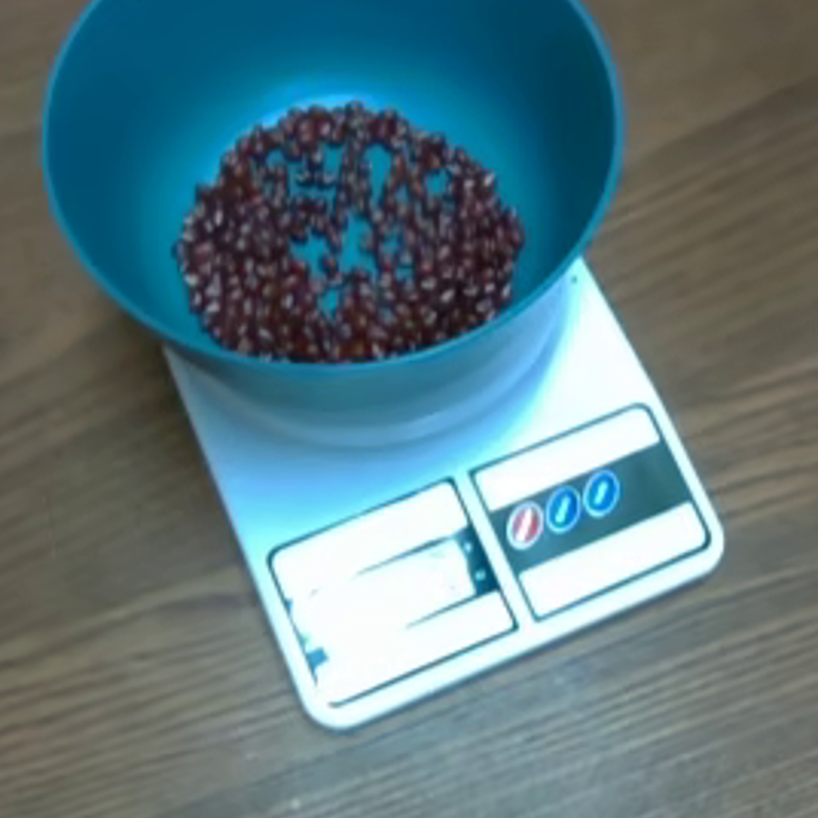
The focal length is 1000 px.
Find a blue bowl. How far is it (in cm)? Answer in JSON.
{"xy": [206, 50], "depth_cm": 32.4}
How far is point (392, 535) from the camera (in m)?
0.328
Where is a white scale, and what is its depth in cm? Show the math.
Position in the image: (471, 526)
Edge pixels: (241, 550), (650, 390)
Size in the image = √((650 − 241)² + (550 − 390)²) = 439 px
Real size ≈ 15.0 cm
Distance = focal length × real size / size in the image = 1000 × 15.0 / 439 = 34.2 cm
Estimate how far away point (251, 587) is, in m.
0.343
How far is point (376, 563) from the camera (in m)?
0.326
